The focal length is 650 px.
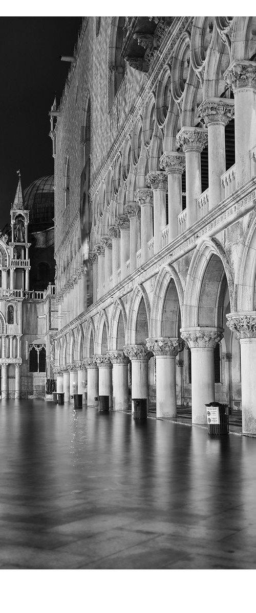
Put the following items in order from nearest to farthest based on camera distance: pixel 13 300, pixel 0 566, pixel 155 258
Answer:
pixel 0 566 < pixel 155 258 < pixel 13 300

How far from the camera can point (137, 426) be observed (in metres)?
18.4

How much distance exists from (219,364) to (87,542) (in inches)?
997

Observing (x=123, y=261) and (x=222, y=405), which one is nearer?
(x=222, y=405)

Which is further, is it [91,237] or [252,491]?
[91,237]

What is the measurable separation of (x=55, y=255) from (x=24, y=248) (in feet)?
22.8

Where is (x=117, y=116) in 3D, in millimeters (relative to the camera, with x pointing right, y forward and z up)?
(-471, 29234, 8527)

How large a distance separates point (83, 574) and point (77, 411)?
80.7 ft

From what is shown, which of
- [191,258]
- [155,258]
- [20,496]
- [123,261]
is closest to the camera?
[20,496]

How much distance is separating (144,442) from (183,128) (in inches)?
374

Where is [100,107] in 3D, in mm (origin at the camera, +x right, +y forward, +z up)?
(-1461, 34781, 10636)

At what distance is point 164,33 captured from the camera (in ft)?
66.6

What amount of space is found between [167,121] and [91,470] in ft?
46.2

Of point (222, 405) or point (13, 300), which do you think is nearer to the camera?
point (222, 405)

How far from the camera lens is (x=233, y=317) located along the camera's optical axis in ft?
47.7

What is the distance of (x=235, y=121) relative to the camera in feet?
48.9

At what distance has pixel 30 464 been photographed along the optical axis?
10336mm

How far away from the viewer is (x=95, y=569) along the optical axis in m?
4.49

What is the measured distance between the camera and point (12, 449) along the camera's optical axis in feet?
42.0

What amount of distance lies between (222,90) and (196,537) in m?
13.6

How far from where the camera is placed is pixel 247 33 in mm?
14523

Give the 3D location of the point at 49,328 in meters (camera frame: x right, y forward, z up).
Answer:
(-7.11, 59.41, -2.03)

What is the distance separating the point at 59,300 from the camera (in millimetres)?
54281
